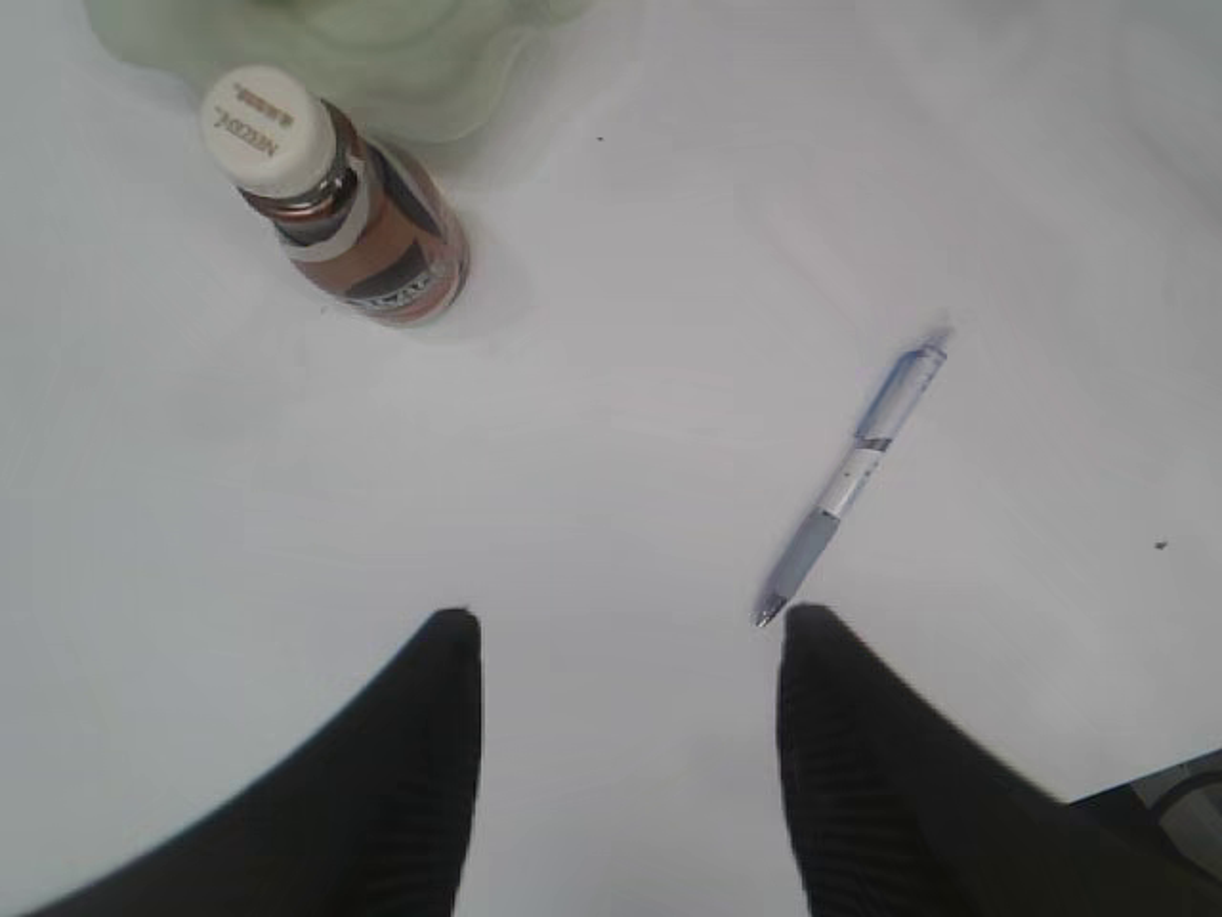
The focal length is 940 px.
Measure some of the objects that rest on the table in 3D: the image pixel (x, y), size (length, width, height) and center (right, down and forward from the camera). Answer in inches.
brown bottle: [359, 218]; [1.8, 1.8, 6.5]; [-3.2, -3.1, 12.9] in

